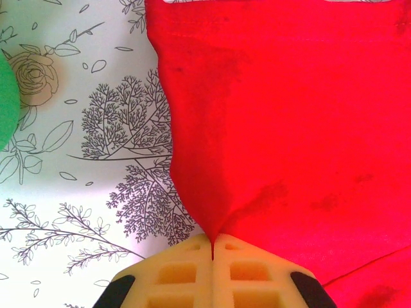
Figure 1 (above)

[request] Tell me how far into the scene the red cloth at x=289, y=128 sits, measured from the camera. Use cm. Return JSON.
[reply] {"answer_cm": 12.5}
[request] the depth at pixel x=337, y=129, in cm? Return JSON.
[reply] {"answer_cm": 12.7}
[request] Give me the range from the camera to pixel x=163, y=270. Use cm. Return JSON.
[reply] {"answer_cm": 7.0}
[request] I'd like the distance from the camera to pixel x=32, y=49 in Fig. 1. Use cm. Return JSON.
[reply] {"answer_cm": 12.1}
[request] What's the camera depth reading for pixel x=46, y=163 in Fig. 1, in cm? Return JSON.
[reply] {"answer_cm": 12.5}
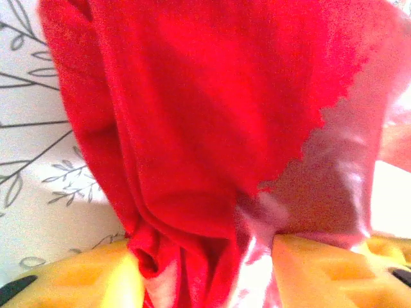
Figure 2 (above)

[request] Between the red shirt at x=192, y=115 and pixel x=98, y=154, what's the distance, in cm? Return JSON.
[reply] {"answer_cm": 2.9}
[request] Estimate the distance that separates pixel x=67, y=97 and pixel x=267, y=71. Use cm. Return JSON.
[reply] {"answer_cm": 5.2}
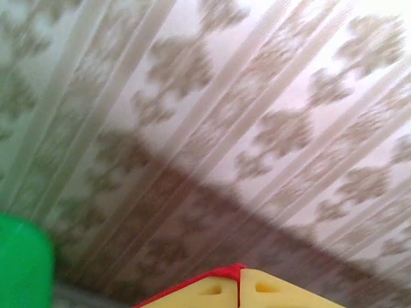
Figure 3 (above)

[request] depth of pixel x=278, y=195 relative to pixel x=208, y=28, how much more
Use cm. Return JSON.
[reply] {"answer_cm": 13.1}
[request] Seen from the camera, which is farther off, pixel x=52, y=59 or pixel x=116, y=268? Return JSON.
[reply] {"answer": "pixel x=116, y=268"}
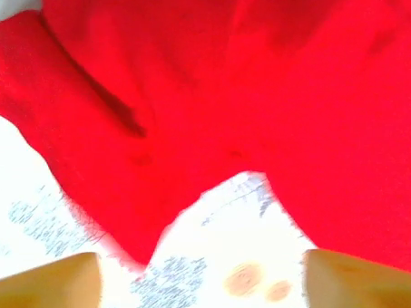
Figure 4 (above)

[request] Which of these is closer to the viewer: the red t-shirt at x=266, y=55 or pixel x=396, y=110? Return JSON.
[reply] {"answer": "red t-shirt at x=266, y=55"}
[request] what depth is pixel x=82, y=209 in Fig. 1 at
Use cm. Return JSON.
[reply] {"answer_cm": 12.8}
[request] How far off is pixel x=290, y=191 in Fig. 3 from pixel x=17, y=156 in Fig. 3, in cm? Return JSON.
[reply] {"answer_cm": 34.8}
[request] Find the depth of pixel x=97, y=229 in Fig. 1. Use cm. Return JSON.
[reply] {"answer_cm": 12.9}
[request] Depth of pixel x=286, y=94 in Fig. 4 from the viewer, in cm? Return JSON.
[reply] {"answer_cm": 21.4}
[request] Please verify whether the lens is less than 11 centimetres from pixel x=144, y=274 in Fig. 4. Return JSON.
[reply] {"answer": false}
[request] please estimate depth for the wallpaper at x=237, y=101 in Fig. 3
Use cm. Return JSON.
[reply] {"answer_cm": 39.4}
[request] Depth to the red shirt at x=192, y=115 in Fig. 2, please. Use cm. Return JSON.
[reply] {"answer_cm": 6.9}
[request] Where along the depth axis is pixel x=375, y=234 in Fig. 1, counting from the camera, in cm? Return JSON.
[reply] {"answer_cm": 13.0}
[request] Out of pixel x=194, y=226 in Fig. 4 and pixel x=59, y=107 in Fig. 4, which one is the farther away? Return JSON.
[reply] {"answer": "pixel x=194, y=226 in Fig. 4"}
